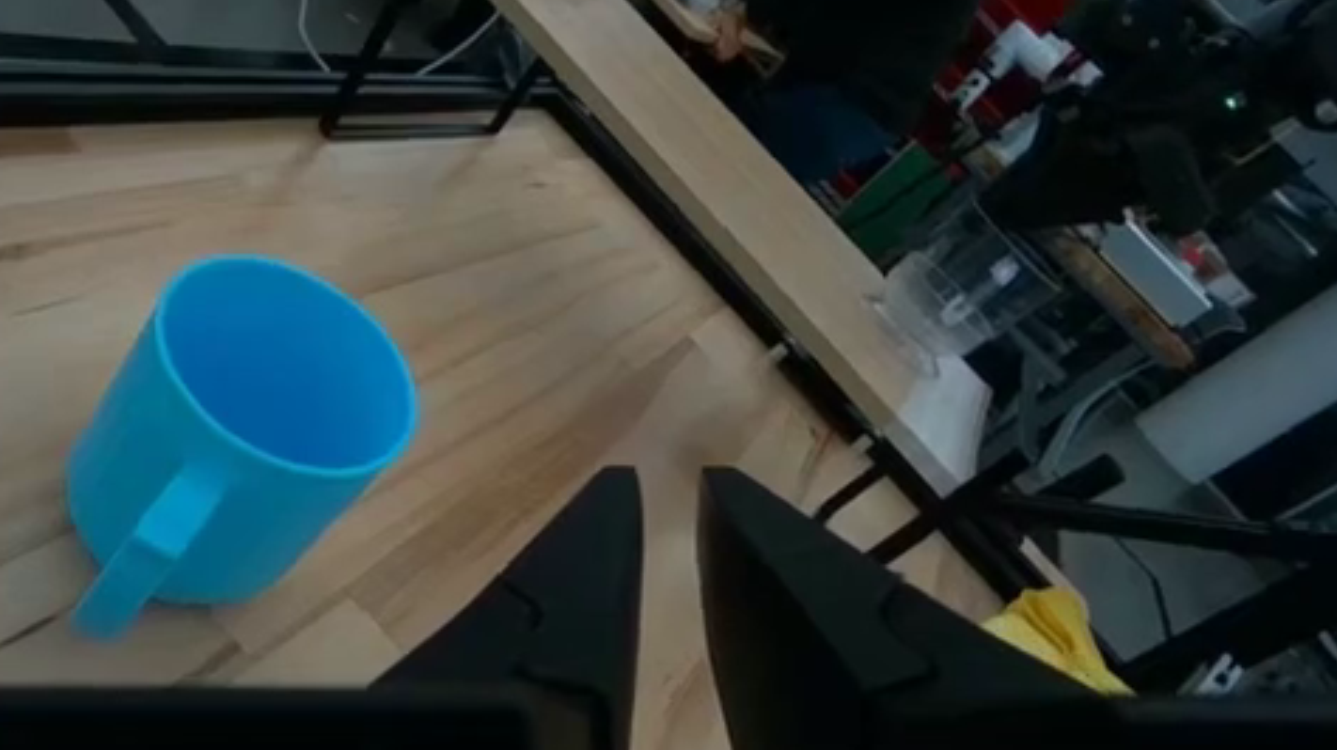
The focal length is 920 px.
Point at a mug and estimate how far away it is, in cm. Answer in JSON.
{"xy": [238, 463], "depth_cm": 24.3}
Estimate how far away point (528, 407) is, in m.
0.511
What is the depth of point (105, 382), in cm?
33.7
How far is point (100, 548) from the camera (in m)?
0.282
